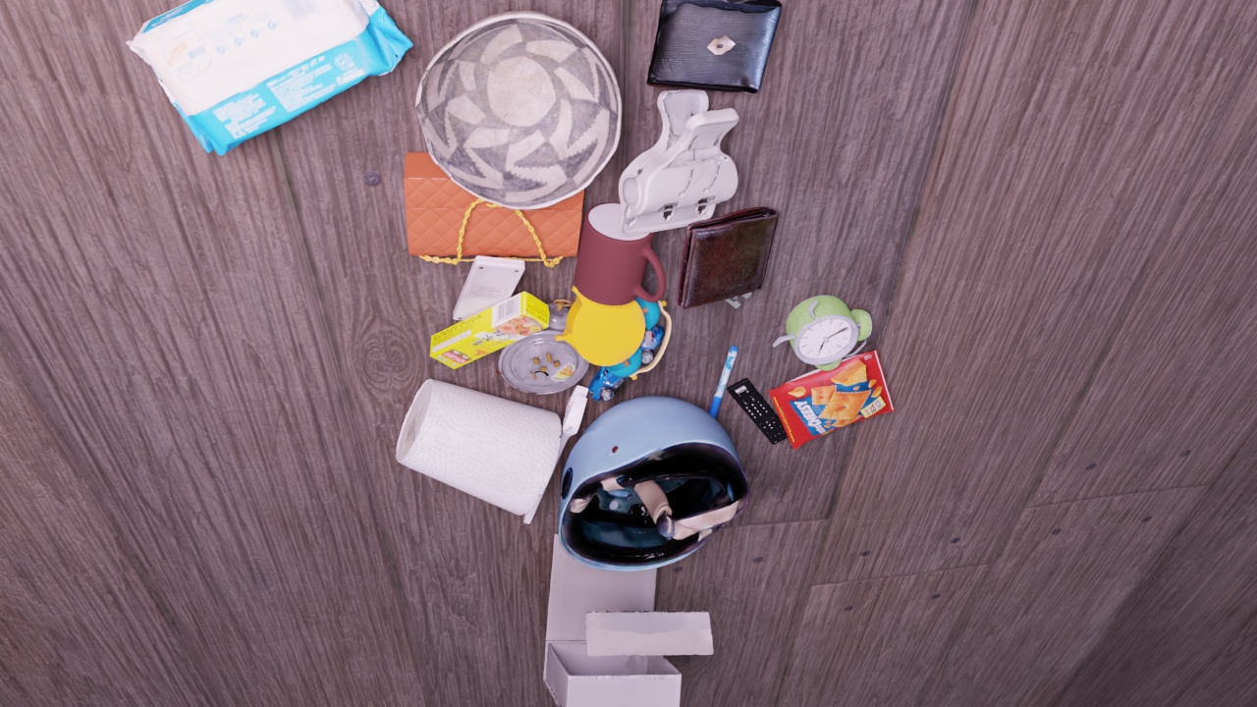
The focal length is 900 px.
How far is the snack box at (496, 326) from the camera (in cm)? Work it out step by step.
Edge pixels: (430, 357), (546, 304)
Actual size ≈ 14.2 cm
Apparent size = √((546 - 430)² + (357 - 304)²) = 128 px
Distance from the camera = focal length × actual size / apparent size = 900 × 14.2 / 128 = 99.8 cm
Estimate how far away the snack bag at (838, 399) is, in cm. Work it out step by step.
Edge pixels: (778, 417), (884, 376)
Actual size ≈ 14.9 cm
Apparent size = √((884 - 778)² + (417 - 376)²) = 114 px
Distance from the camera = focal length × actual size / apparent size = 900 × 14.9 / 114 = 117.6 cm
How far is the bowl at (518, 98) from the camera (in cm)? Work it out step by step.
Edge pixels: (415, 110), (622, 110)
Actual size ≈ 18.7 cm
Apparent size = 622 - 415 = 207 px
Distance from the camera = focal length × actual size / apparent size = 900 × 18.7 / 207 = 81.3 cm
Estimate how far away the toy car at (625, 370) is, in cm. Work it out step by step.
Edge pixels: (592, 397), (664, 328)
Actual size ≈ 11.9 cm
Apparent size = √((664 - 592)² + (397 - 328)²) = 100 px
Distance from the camera = focal length × actual size / apparent size = 900 × 11.9 / 100 = 107.1 cm
